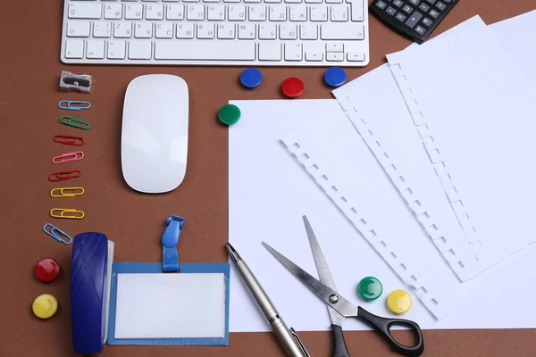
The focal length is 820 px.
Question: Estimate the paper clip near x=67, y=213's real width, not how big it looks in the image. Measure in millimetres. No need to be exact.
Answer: 8

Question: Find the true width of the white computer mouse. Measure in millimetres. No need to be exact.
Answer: 59

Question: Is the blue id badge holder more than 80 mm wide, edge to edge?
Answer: Yes

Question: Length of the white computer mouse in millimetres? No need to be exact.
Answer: 107

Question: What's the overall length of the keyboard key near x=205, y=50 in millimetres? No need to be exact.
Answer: 94

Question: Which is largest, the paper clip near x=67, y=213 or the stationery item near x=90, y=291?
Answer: stationery item

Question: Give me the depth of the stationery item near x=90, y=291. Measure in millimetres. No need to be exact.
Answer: 679

